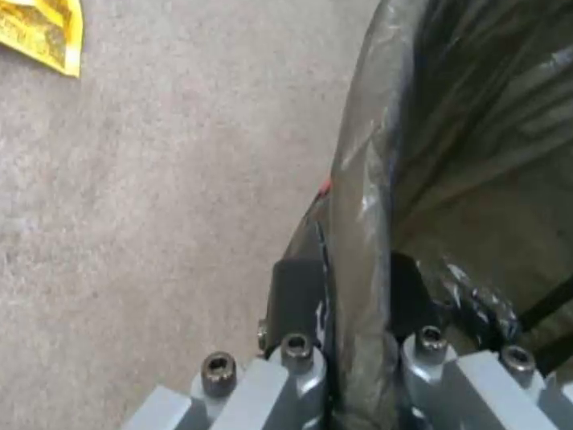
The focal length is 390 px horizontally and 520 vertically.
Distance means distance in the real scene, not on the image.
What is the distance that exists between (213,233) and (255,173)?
61 mm

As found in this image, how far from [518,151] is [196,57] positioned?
27.7 centimetres

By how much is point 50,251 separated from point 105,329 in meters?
0.057

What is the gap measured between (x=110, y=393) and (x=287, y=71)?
27.9 cm

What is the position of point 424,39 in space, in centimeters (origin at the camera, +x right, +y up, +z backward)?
(4.4, 4.2, -12.9)

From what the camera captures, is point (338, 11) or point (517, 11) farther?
point (338, 11)

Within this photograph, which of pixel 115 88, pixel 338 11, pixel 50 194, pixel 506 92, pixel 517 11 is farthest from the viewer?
pixel 338 11

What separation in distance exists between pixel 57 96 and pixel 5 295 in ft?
0.411

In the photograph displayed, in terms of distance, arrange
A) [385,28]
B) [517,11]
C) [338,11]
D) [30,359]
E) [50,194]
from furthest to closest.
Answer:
[338,11]
[50,194]
[30,359]
[517,11]
[385,28]

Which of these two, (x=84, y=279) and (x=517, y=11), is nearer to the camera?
(x=517, y=11)

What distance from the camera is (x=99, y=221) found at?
11.29 inches

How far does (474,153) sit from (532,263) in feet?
0.237

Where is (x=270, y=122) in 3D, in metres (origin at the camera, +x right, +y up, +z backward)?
(-0.015, 0.065, -0.377)

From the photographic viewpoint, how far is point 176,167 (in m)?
0.325

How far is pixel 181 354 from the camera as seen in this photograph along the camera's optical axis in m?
0.271

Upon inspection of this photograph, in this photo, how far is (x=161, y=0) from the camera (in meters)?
0.384

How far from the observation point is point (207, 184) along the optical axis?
0.330m

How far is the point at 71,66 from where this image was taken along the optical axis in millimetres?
325

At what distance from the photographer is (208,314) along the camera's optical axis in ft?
0.948

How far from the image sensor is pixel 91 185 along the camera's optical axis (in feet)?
0.967

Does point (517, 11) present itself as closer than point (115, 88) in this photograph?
Yes

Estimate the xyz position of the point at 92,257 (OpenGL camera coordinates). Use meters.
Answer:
(-0.137, -0.023, -0.276)

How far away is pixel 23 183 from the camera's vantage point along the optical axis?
0.279 meters
